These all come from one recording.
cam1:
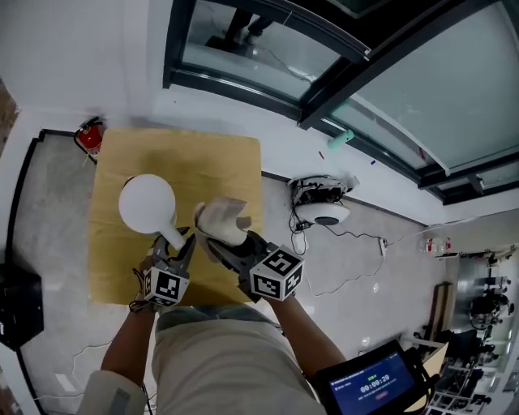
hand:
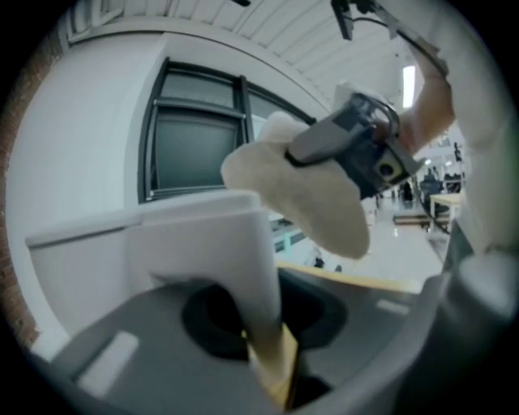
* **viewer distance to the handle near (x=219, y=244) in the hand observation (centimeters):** 6.4
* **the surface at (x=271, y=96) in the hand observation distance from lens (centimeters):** 149.3
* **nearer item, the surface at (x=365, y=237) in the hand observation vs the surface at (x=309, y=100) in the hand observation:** surface at (x=365, y=237) in the hand observation
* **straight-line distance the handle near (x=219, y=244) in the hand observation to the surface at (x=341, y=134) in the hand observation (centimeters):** 12.3
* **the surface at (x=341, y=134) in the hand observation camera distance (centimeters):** 8.3
